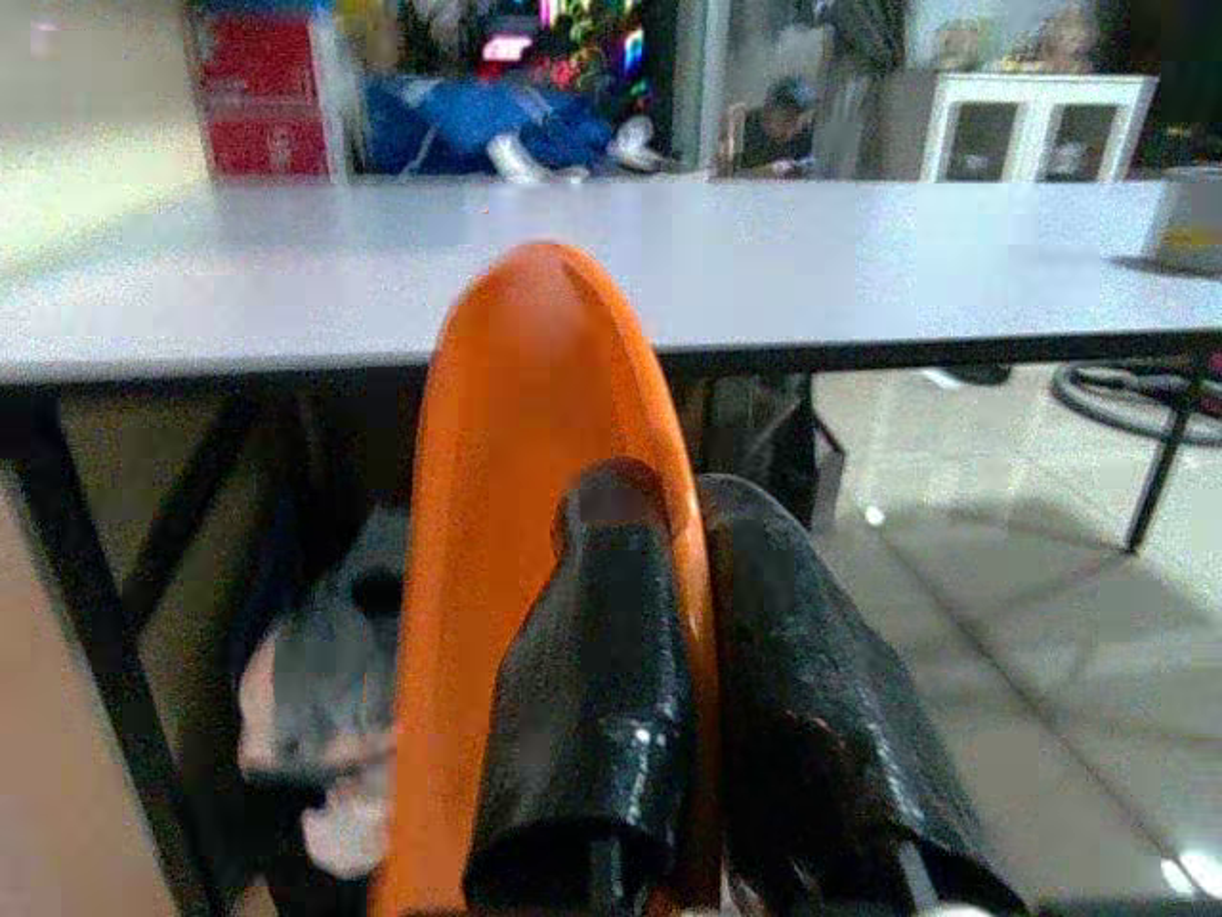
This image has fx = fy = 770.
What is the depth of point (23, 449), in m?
0.442
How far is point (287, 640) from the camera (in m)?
0.851
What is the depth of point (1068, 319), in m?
0.516
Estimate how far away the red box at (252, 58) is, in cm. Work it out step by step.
Actual span ≈ 13.4 cm
Edge pixels: (199, 58), (312, 58)
Span in pixels = 312 − 199 = 113 px
Depth = focal length × actual span / span in pixels = 770 × 13.4 / 113 = 91.3 cm
